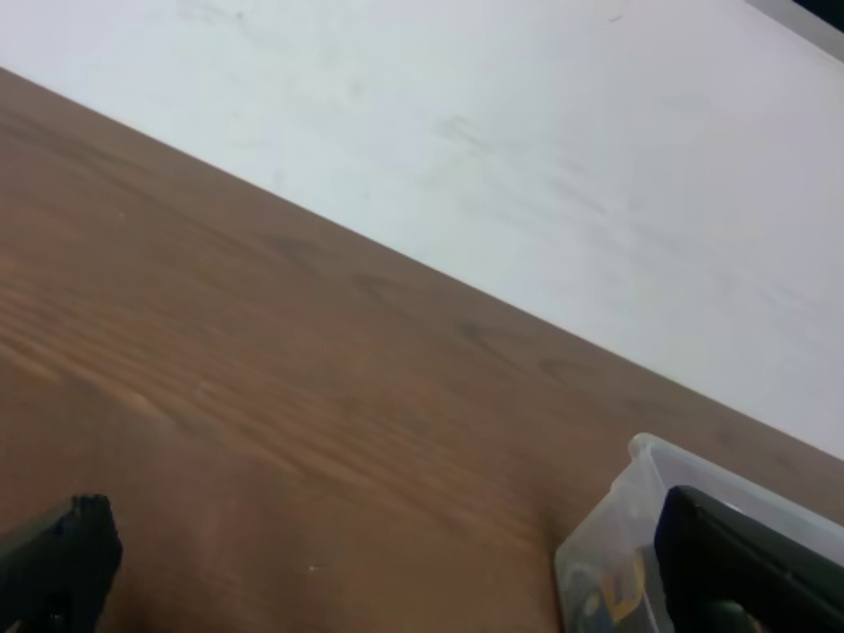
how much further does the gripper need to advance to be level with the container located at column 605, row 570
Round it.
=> about 14cm
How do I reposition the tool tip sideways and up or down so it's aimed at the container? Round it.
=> 12cm to the right, 18cm down
